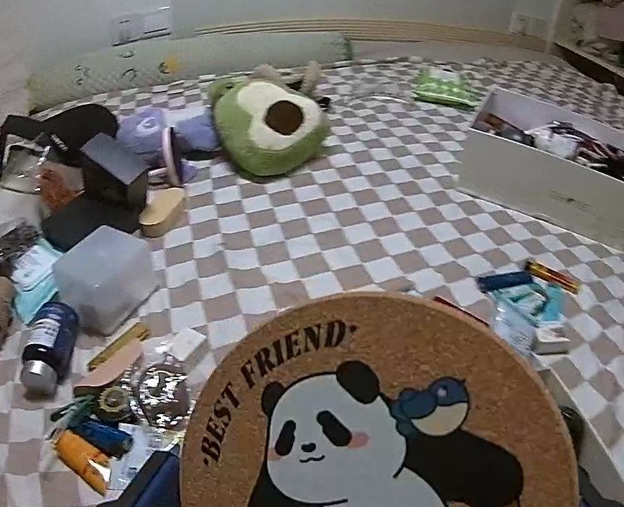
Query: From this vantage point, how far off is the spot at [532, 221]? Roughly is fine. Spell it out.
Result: Six hundred thirty-seven millimetres.
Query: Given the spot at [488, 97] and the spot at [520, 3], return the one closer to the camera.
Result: The spot at [488, 97].
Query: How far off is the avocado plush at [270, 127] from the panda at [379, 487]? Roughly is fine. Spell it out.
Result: Six hundred thirty-six millimetres.
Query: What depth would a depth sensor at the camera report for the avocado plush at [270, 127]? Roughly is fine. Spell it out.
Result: Six hundred sixty-three millimetres.
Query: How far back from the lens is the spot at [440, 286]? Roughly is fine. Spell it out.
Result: Five hundred ten millimetres.
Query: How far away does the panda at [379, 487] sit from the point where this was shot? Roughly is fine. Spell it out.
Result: Eighty millimetres.
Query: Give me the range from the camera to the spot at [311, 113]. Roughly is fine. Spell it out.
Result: Six hundred eighty-nine millimetres.
